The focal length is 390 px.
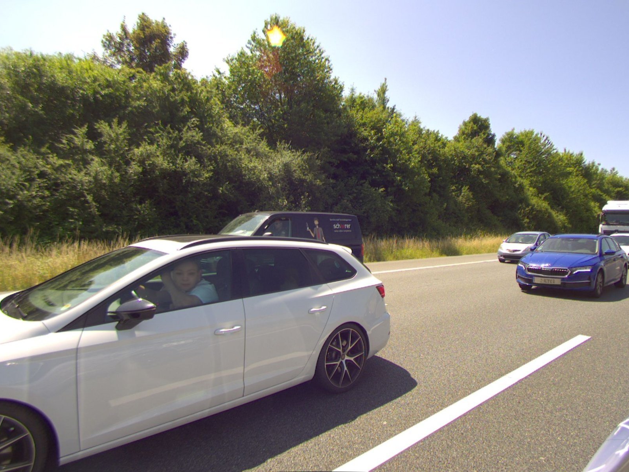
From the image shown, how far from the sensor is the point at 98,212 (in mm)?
13586

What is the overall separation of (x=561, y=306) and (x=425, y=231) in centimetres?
2190

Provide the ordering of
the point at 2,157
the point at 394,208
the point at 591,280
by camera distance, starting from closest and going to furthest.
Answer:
the point at 591,280 → the point at 2,157 → the point at 394,208

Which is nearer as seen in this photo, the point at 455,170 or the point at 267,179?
the point at 267,179

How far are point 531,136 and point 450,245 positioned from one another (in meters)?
37.7

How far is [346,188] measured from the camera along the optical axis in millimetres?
24748

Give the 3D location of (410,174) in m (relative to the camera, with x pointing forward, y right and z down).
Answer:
(25.98, 6.44, -3.93)

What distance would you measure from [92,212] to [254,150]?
9.80 m

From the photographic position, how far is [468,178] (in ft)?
126

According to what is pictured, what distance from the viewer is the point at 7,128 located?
50.9 ft

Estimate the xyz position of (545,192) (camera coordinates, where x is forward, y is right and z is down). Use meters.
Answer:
(51.67, 30.76, -5.54)

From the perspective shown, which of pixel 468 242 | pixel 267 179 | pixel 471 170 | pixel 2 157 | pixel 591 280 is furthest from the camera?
pixel 471 170

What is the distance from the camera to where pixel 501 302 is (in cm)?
819

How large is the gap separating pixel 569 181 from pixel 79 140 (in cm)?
6159

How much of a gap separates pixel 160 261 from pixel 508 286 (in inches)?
396

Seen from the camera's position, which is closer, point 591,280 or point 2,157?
point 591,280

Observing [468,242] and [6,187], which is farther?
[468,242]

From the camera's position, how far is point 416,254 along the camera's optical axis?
21303mm

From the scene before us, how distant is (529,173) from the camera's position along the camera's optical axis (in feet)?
165

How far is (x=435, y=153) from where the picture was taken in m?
34.6

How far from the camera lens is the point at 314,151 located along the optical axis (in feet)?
77.6

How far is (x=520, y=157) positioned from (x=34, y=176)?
56.2 meters

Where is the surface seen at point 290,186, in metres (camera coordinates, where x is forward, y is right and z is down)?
(20.85, -1.30, -2.54)
